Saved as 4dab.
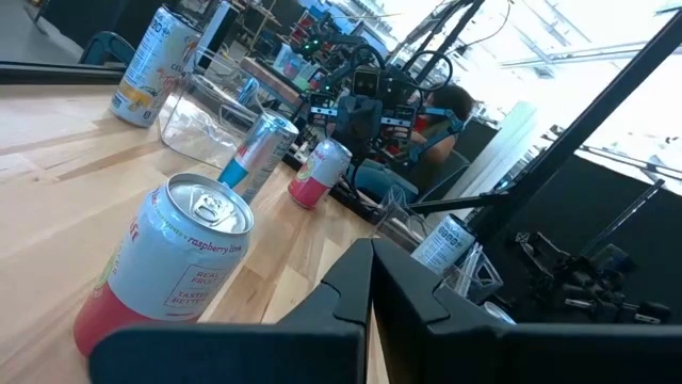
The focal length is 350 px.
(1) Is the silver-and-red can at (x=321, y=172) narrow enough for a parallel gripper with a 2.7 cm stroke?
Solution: No.
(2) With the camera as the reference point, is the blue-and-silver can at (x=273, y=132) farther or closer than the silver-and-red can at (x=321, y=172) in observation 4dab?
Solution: Closer.
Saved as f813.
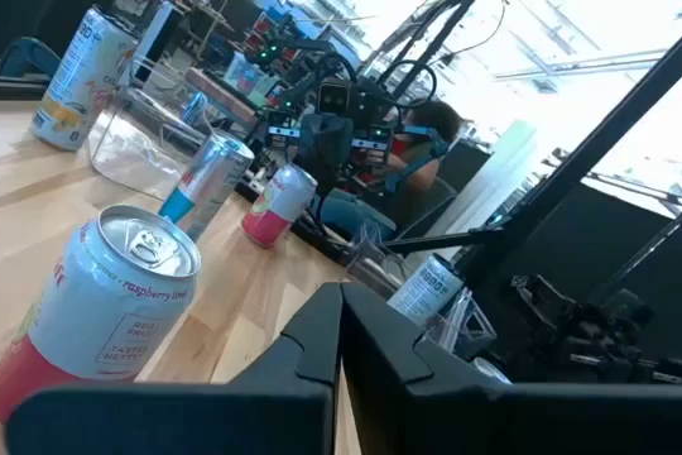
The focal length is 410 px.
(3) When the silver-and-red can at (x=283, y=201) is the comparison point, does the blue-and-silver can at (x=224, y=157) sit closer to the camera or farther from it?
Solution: Closer.
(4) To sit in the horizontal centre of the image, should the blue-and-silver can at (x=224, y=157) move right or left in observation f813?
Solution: Right.
